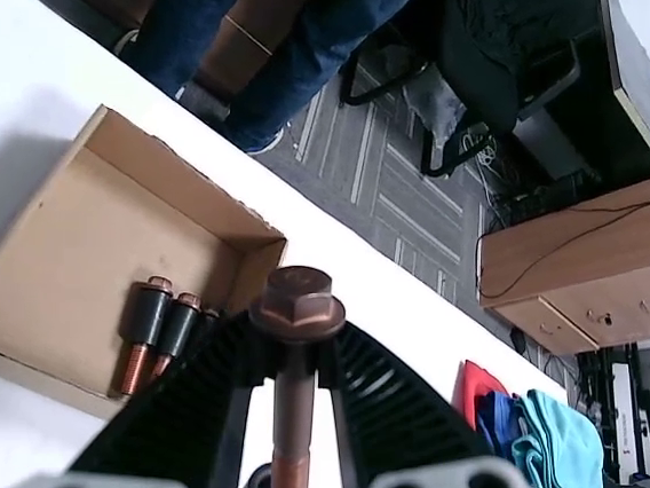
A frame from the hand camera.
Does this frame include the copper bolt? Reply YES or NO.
YES
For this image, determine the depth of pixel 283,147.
1.67 m
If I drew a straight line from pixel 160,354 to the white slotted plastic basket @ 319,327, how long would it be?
I can't answer that: there isn't a white slotted plastic basket in the photo.
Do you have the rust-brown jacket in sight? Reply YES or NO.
NO
